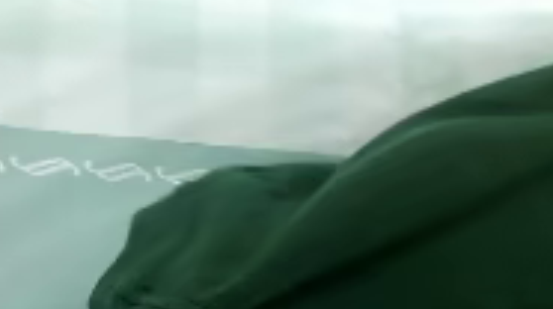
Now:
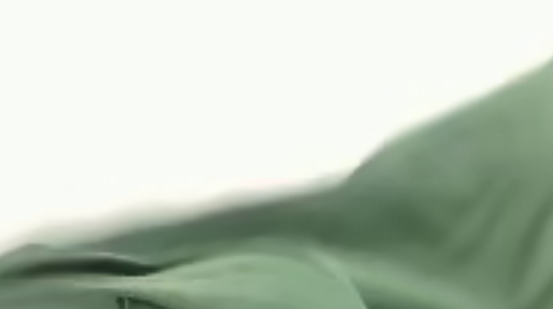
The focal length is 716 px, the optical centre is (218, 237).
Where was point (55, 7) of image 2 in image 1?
out of view
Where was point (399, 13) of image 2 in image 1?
out of view
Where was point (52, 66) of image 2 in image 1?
out of view
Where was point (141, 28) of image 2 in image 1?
out of view
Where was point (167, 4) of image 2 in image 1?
out of view
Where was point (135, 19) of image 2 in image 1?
out of view
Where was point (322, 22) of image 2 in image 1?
out of view
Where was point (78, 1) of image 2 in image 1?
out of view
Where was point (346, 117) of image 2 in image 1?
out of view
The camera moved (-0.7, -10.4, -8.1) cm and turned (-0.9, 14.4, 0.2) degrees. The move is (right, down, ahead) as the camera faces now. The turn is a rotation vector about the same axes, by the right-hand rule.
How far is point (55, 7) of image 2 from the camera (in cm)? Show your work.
Same point in image 1: out of view, so can't triangulate
Estimated depth ≈ 44.8 cm
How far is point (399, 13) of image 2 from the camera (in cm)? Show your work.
Same point in image 1: out of view, so can't triangulate
Estimated depth ≈ 59.2 cm
